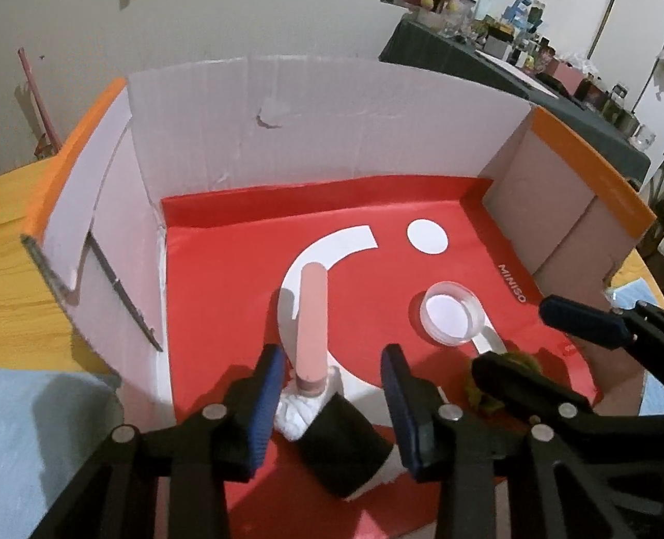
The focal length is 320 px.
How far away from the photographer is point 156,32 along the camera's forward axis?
0.700 metres

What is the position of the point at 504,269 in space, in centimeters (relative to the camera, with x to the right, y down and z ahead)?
(13.3, 0.0, 21.9)

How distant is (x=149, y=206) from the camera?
0.535 feet

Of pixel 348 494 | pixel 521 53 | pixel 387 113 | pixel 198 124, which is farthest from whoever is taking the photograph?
pixel 521 53

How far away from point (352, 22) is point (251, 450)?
48.57 inches

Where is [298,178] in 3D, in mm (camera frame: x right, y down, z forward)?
(-21, -58, 197)

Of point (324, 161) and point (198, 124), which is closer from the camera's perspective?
point (198, 124)

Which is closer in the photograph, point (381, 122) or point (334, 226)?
point (381, 122)

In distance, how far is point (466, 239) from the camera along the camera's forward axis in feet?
0.757

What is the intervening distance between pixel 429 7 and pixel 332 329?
1186 mm

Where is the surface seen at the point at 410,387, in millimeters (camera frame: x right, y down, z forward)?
(24, 36, 91)

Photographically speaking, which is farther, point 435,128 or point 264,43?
point 264,43

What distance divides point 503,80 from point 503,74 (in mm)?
38

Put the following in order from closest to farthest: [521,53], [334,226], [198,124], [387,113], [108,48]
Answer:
[198,124]
[387,113]
[334,226]
[108,48]
[521,53]

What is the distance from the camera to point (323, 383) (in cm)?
12.1

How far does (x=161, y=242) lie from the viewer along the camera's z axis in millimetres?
179

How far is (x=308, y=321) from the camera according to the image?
5.26 inches

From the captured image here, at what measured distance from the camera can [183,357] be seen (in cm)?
14.6

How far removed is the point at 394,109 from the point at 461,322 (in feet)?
0.456

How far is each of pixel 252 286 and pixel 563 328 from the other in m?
0.181

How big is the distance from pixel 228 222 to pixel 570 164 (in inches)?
9.68

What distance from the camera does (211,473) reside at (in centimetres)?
5.6

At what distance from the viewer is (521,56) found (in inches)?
31.42
